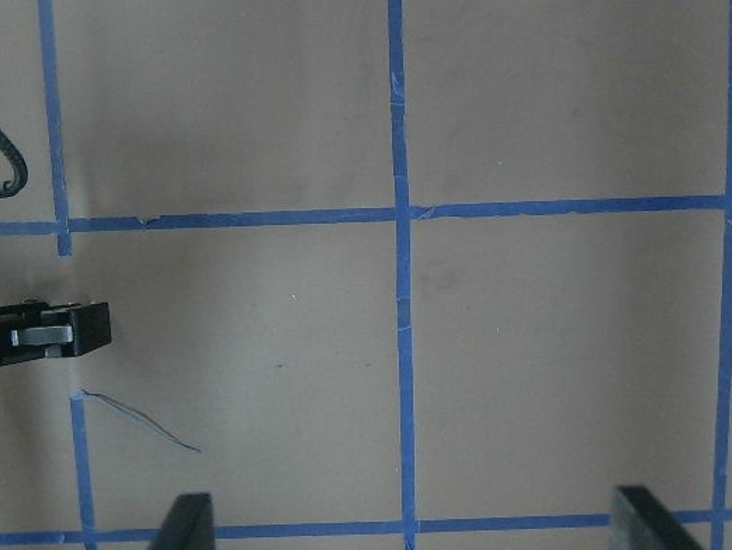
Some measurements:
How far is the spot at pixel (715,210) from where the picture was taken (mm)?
474
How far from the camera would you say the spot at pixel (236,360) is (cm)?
49
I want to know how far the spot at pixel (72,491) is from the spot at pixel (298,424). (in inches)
7
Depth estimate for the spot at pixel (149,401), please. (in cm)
49
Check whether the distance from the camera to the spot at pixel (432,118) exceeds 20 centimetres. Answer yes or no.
Yes.
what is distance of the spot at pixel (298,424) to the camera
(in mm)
493
